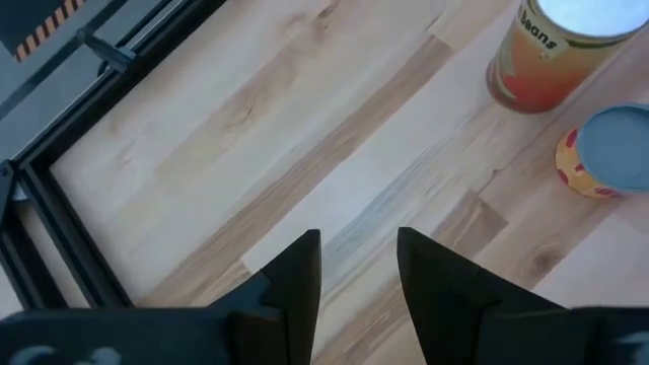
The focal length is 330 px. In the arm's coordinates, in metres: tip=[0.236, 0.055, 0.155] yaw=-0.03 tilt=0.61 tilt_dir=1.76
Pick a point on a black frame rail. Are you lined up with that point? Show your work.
Black frame rail: at (132, 62)
Spot straight below the gripper: (372, 258)
Gap right in the picture ≈ -0.238 m
Gap up in the picture ≈ 0.200 m
Picture right, in the arm's axes = (cos(yaw), sin(yaw)) = (cos(-0.03), sin(-0.03)) = (1.000, -0.030)
Picture up, in the arm's axes = (-sin(yaw), cos(yaw)) = (0.030, 1.000)
Move = gap right × picture right + gap up × picture up = -0.238 × (1.000, -0.030) + 0.200 × (0.030, 1.000) = (-0.232, 0.207) m
Target = tip + move = (0.236, 0.055) + (-0.232, 0.207) = (0.004, 0.262) m
Distance to move = √((-0.232)² + 0.207²) = 0.311 m
Lined up (within 0.02 m)? 0.311 ≥ 0.02, so no
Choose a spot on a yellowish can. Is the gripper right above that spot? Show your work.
Yellowish can: at (566, 33)
Spot straight below the gripper: (372, 258)
Gap right in the picture ≈ 0.119 m
Gap up in the picture ≈ 0.123 m
Picture right, in the arm's axes = (cos(yaw), sin(yaw)) = (cos(-0.03), sin(-0.03)) = (1.000, -0.030)
Picture up, in the arm's axes = (-sin(yaw), cos(yaw)) = (0.030, 1.000)
Move = gap right × picture right + gap up × picture up = 0.119 × (1.000, -0.030) + 0.123 × (0.030, 1.000) = (0.123, 0.119) m
Target = tip + move = (0.236, 0.055) + (0.123, 0.119) = (0.359, 0.174) m
Distance to move = √(0.123² + 0.119²) = 0.171 m
Lined up (within 0.02 m)? 0.171 ≥ 0.02, so no
